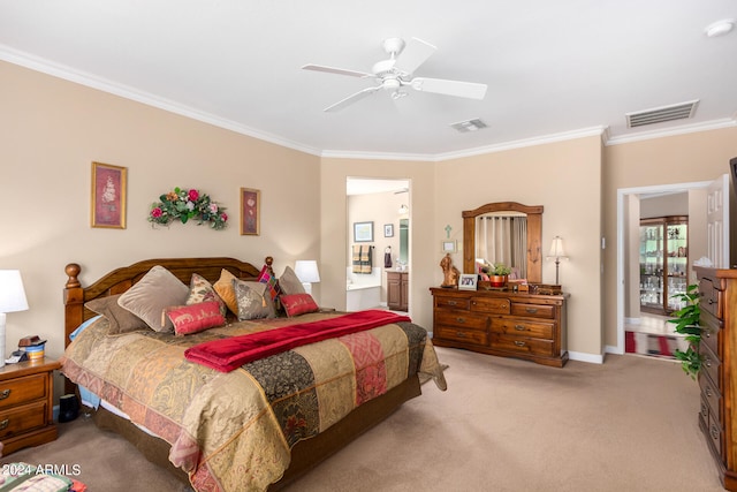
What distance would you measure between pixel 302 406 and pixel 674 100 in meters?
4.22

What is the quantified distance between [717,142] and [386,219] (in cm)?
571

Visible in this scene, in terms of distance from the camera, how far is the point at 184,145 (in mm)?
3908

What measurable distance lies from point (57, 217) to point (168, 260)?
900 mm

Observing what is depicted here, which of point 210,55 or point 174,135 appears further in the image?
point 174,135

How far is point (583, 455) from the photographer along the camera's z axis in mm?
2521

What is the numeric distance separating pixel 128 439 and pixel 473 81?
3650mm

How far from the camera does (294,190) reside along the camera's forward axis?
5.06 m

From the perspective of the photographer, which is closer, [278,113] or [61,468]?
[61,468]

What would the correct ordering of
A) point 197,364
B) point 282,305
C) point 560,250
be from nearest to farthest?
point 197,364 → point 282,305 → point 560,250

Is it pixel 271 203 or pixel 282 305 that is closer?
pixel 282 305

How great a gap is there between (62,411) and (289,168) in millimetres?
3323

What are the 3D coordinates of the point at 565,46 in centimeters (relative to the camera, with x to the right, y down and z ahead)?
(138, -139, 272)

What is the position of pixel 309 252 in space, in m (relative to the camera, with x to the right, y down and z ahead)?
(-0.80, 0.09, 5.25)

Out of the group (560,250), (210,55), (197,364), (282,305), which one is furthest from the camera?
(560,250)

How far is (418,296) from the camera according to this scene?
5754mm

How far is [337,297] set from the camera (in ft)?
18.1

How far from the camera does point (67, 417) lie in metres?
2.89

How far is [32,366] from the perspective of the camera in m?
2.55

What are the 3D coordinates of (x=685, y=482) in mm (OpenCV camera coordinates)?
(1832, 1363, 2248)

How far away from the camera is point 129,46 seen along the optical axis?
9.02ft

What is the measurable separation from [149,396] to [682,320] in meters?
3.48

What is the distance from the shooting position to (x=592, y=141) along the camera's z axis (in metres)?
4.54
